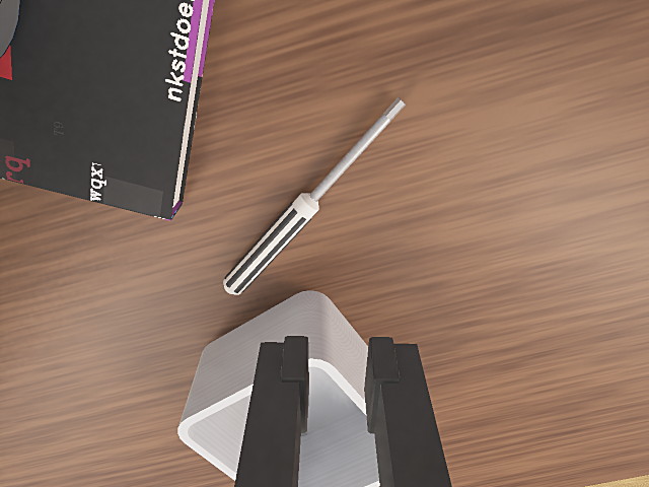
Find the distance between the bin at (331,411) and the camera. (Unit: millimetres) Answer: approximately 298 millimetres
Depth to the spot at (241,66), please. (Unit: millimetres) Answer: approximately 187 millimetres
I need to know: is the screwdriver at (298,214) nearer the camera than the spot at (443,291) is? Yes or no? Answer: yes
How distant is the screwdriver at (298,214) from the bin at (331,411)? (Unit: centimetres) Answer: approximately 16.7 centimetres
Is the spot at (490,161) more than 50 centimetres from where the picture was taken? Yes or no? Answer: no
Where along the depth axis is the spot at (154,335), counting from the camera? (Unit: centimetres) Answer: approximately 26.1 centimetres
